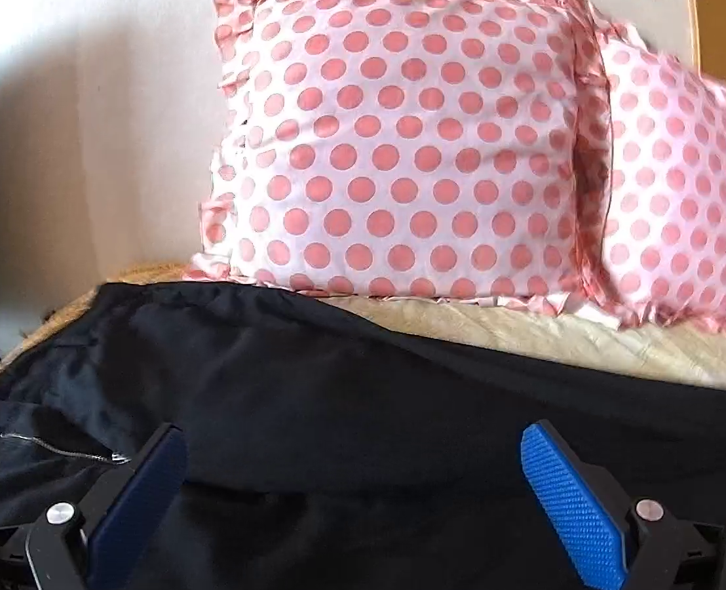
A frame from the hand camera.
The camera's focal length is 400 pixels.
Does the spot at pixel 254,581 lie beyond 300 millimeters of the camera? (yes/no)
no
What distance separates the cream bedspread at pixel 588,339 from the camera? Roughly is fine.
369 millimeters
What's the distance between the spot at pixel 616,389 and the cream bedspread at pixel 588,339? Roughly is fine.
130 millimeters
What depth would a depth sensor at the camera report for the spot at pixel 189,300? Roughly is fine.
390 millimeters
